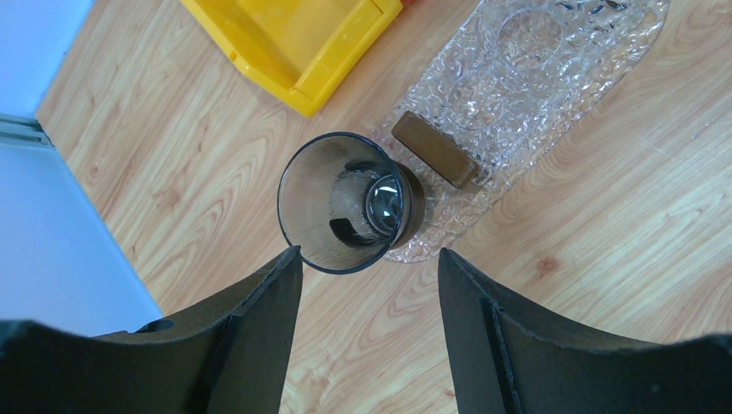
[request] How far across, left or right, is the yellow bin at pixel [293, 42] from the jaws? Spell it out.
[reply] Eight centimetres to the left
